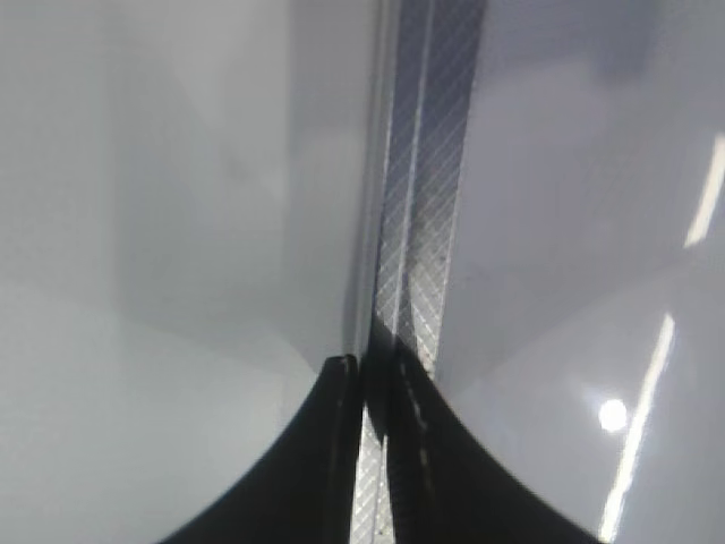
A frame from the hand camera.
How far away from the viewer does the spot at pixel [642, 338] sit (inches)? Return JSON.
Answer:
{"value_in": 5.5}
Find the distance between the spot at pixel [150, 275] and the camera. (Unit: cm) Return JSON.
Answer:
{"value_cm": 12.2}
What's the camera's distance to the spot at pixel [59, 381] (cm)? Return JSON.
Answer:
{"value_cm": 12.7}
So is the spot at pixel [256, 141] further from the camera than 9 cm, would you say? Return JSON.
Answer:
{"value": true}
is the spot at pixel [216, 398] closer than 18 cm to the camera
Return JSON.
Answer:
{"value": true}
